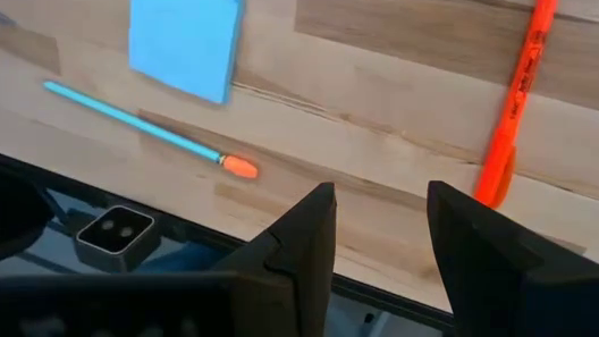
Input: Where's the red pen at column 516, row 99 relative to you, gripper frame, all three ways? A rough figure will do.
Output: 83 millimeters to the right, 1 millimeter up and 106 millimeters forward in the hand's frame.
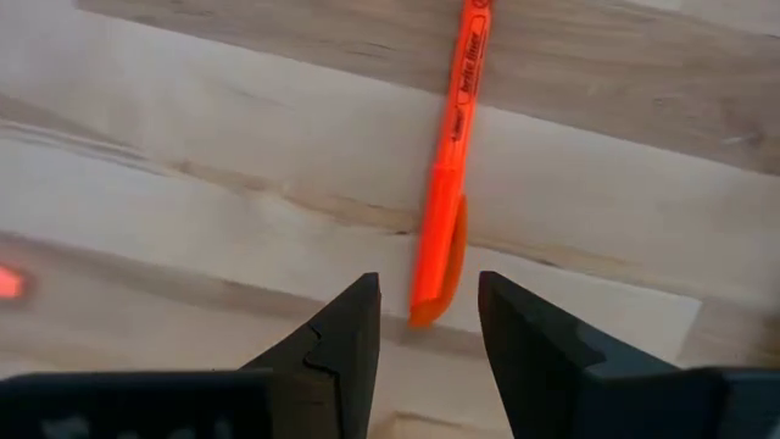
Input: Where's the red pen at column 445, row 171 relative to you, gripper frame, all three ways? A rough figure will do.
Output: 7 millimeters to the right, 22 millimeters up and 45 millimeters forward in the hand's frame.
